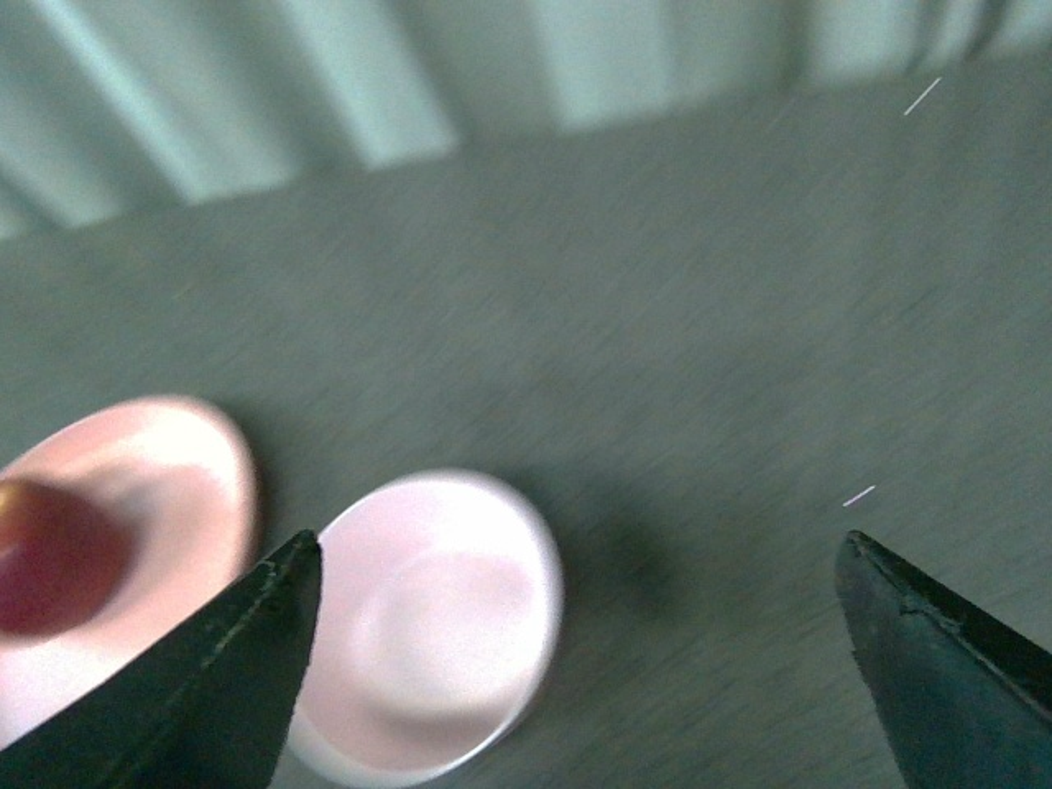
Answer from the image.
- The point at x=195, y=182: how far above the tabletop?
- 0.024 m
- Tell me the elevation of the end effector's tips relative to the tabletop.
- 0.191 m
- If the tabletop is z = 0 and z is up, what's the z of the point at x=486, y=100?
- 0.033 m
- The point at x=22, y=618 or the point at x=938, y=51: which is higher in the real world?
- the point at x=22, y=618
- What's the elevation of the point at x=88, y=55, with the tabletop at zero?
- 0.146 m
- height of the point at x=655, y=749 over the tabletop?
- 0.000 m
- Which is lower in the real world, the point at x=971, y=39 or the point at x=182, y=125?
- the point at x=971, y=39
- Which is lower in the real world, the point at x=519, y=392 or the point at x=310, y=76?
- the point at x=519, y=392
